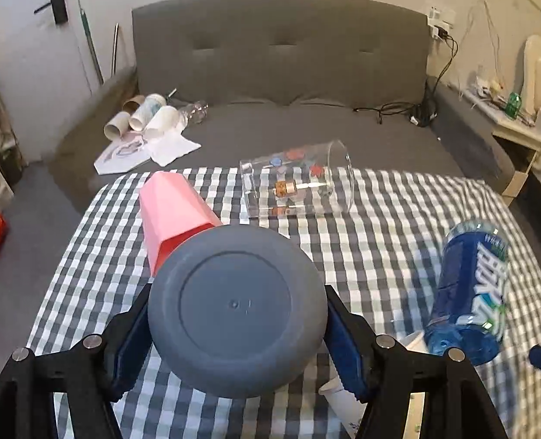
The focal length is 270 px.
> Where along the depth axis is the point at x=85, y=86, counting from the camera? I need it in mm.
961 mm
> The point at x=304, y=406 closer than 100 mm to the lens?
no
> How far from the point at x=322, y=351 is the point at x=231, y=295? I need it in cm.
12.1 cm
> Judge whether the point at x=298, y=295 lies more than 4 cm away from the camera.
yes
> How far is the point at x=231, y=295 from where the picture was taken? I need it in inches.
3.5 in
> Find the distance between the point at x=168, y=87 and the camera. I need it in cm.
89.1 cm
